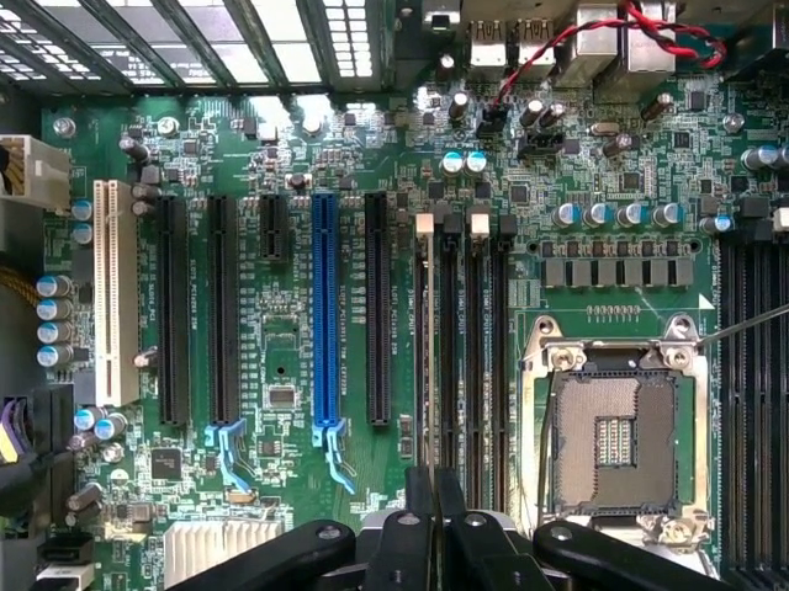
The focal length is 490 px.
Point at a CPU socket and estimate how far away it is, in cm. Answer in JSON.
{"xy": [613, 437], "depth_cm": 19.6}
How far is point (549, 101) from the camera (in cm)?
19.7
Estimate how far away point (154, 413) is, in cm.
19.6
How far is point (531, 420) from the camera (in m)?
0.196
